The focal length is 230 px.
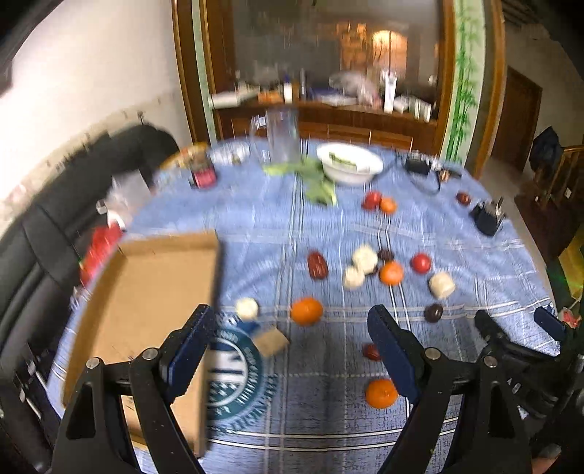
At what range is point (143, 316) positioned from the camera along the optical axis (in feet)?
0.85

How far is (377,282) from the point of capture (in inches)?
11.74

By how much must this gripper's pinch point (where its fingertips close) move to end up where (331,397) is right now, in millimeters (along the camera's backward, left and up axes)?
(-63, -43, -125)

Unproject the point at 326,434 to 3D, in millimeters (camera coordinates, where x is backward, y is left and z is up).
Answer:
(-164, -35, -189)

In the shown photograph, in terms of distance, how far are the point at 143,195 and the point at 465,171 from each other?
1.18m

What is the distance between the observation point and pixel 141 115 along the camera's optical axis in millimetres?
948

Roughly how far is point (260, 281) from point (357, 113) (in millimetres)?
897

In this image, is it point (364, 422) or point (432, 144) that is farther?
point (432, 144)

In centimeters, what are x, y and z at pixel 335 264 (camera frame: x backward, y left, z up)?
(-32.5, -6.5, -2.8)

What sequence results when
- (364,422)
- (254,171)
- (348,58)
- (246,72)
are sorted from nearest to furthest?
(364,422)
(254,171)
(348,58)
(246,72)

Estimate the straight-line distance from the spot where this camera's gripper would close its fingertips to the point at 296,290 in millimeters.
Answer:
167

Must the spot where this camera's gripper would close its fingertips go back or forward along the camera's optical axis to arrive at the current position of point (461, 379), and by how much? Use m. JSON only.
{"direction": "back", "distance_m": 0.080}

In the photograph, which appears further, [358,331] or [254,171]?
[254,171]

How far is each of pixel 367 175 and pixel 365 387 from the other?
39.5 cm

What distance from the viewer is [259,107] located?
3.270 feet

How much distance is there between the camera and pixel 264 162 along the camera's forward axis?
1.890 feet

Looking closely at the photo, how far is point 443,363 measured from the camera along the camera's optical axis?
2.38 inches

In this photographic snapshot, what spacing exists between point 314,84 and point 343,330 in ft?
3.98

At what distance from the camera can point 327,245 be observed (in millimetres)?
345

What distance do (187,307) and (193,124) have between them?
1.46 metres

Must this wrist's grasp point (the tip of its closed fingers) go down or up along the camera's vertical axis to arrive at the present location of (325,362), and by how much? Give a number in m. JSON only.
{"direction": "down", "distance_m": 0.095}

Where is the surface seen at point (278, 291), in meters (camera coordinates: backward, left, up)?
(-0.295, 0.017, -0.060)

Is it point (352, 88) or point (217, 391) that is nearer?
point (217, 391)

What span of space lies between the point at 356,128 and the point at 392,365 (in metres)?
1.04

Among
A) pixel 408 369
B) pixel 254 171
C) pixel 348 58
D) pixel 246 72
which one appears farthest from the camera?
pixel 246 72

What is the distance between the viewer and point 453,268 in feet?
0.95

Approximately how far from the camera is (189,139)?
4.794 ft
